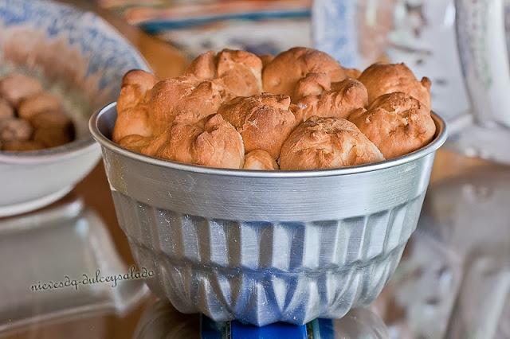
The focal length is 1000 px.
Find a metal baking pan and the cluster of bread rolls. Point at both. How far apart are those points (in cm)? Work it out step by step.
Metal baking pan: at (266, 230), depth ~ 63.8 cm
Cluster of bread rolls: at (275, 111), depth ~ 66.6 cm
Difference across the image ~ 7.8 cm
Depth difference = 66.6 - 63.8 = 2.8 cm
Straight-line distance = sqrt(difference across the image**2 + depth difference**2) = sqrt(7.8**2 + 2.8**2) = 8.3 cm
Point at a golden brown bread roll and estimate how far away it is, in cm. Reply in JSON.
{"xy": [194, 143], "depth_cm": 63.9}
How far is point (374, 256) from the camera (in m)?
0.676
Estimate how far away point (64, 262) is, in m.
0.850
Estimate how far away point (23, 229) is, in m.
0.904
